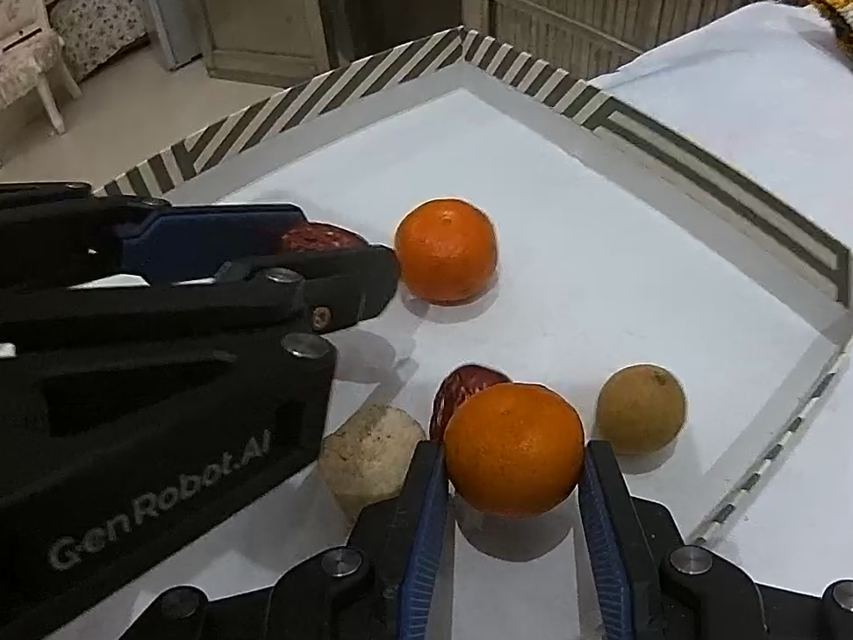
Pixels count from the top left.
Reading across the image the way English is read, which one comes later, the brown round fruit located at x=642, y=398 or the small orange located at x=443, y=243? the brown round fruit
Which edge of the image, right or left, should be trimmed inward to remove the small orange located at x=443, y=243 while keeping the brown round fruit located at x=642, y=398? left
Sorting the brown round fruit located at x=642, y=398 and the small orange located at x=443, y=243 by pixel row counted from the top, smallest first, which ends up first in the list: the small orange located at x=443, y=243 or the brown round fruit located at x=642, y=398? the small orange
